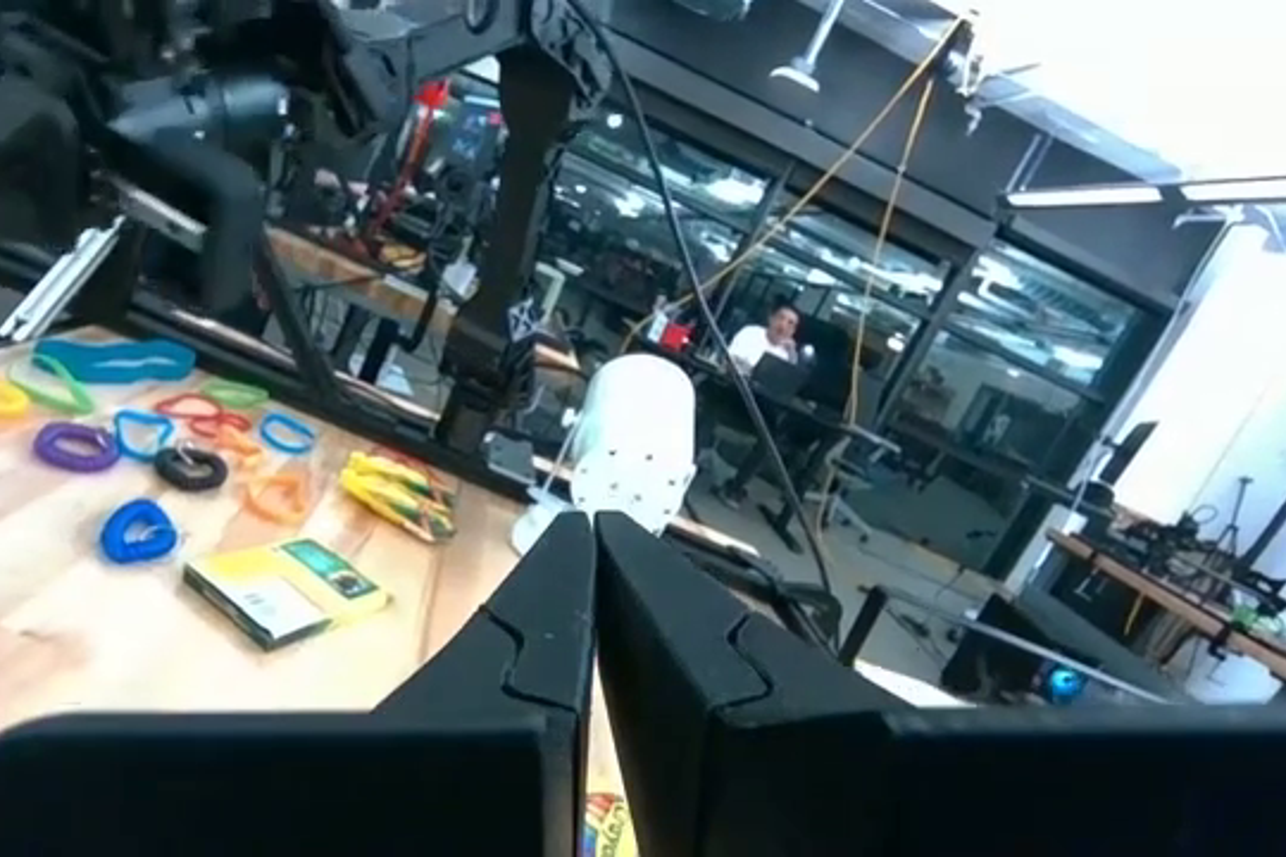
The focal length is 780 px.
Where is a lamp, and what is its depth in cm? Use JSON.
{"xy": [629, 443], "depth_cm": 62.8}
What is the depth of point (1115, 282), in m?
3.896
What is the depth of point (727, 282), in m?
4.126
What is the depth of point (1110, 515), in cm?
347.7
